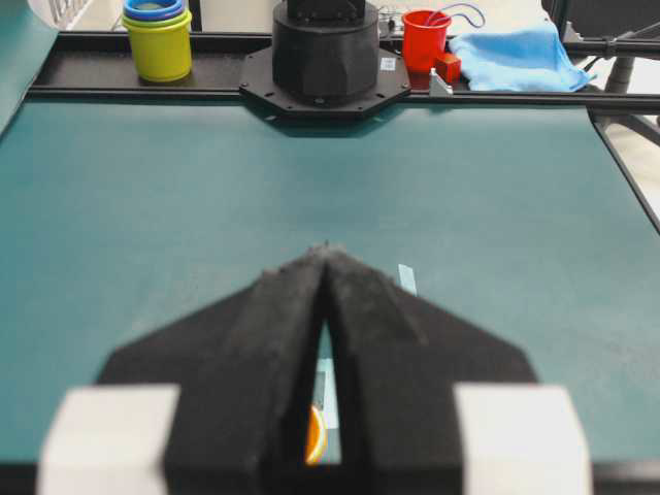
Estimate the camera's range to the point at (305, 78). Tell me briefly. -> Maybe 54.3 cm.
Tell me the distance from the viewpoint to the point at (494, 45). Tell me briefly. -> Estimated at 64.3 cm.
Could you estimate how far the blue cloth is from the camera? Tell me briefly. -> Estimated at 64.4 cm.
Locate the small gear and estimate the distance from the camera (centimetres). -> I don't see the small gear anywhere in the frame.
